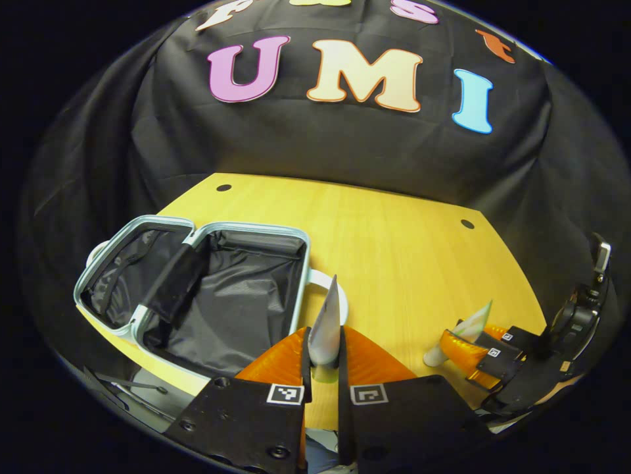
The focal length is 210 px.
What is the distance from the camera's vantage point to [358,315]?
0.331 metres

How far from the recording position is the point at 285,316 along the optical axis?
12.00 inches

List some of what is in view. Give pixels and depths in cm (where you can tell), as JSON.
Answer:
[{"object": "pale tube", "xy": [325, 324]}, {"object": "open suitcase", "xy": [223, 297], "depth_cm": 32.9}]

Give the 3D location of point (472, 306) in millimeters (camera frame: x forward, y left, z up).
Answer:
(334, -333, -167)

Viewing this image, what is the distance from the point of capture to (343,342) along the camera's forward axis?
0.369ft

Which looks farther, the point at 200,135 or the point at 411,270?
the point at 200,135

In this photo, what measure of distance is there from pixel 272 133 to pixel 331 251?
490 millimetres

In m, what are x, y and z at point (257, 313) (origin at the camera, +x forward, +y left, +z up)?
(0.310, 0.094, -0.139)

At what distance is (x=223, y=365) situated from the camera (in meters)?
0.231

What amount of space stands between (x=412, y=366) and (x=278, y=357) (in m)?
0.280

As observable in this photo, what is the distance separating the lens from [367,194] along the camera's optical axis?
69.4cm

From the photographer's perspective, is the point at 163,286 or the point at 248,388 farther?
the point at 163,286

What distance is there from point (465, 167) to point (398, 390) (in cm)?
79.2

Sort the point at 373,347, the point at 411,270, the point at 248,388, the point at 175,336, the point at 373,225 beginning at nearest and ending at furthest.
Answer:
the point at 248,388
the point at 373,347
the point at 175,336
the point at 411,270
the point at 373,225

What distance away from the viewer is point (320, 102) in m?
0.516

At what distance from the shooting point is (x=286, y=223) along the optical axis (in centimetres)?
53.2

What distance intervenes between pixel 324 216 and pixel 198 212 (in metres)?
0.374

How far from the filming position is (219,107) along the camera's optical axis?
54.2cm
